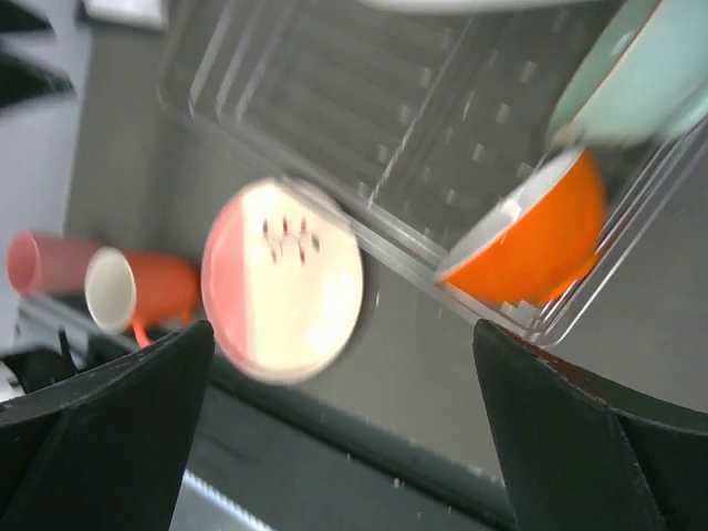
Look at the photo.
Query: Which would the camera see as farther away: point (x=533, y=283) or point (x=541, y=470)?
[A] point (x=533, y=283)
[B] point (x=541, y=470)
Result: A
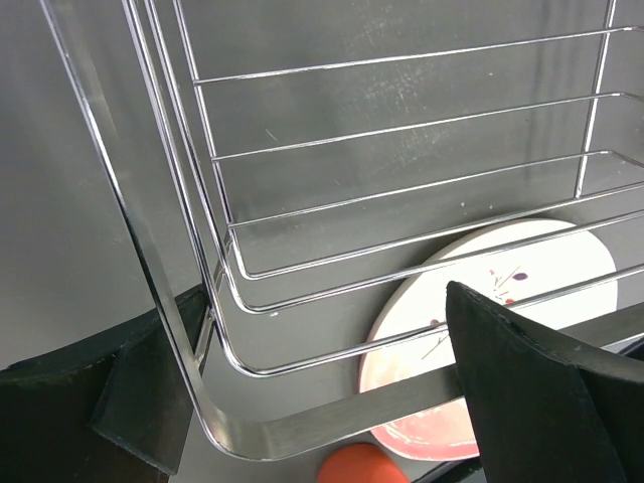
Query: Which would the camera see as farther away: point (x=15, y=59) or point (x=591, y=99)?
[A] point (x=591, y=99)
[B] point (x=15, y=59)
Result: A
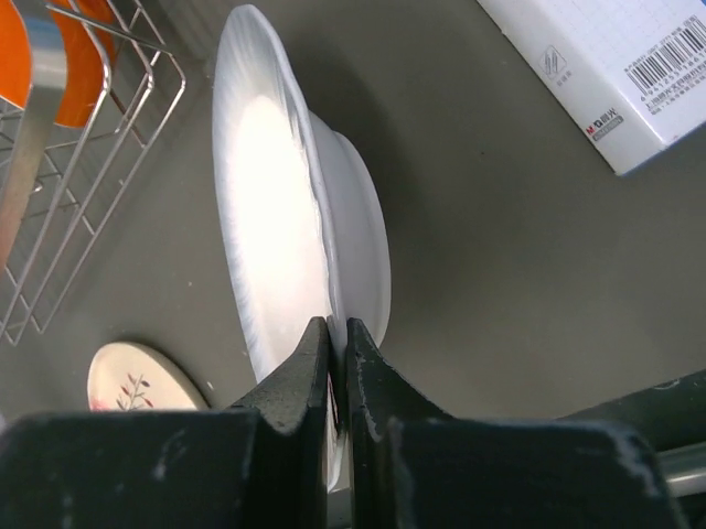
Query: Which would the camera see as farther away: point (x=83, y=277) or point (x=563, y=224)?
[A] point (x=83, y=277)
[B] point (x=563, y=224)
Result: A
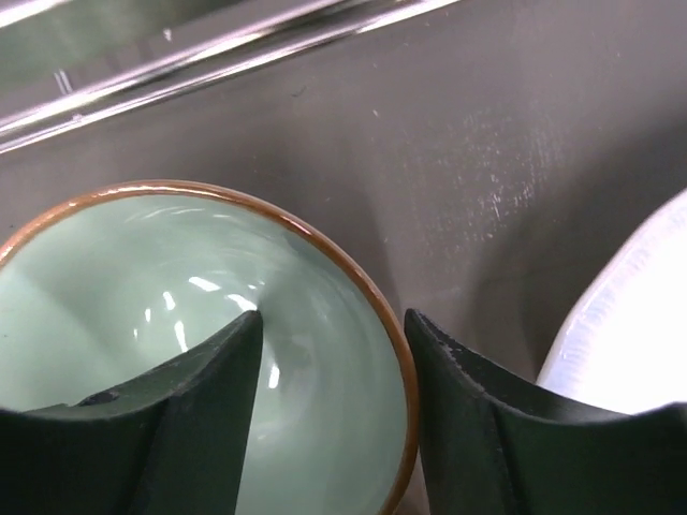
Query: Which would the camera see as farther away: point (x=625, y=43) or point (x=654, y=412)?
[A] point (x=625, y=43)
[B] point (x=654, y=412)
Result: A
